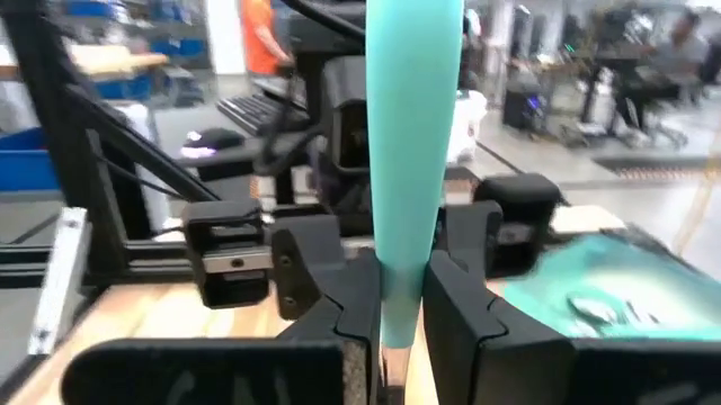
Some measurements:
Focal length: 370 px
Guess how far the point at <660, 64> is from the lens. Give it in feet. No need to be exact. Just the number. 13
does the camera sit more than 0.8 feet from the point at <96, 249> yes
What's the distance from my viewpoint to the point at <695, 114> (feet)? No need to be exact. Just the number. 15
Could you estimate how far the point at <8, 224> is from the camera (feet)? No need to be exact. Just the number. 8
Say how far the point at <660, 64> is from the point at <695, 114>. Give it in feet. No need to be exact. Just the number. 4
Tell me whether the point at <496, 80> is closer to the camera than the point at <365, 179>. no
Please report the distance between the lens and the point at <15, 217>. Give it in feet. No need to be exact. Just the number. 8
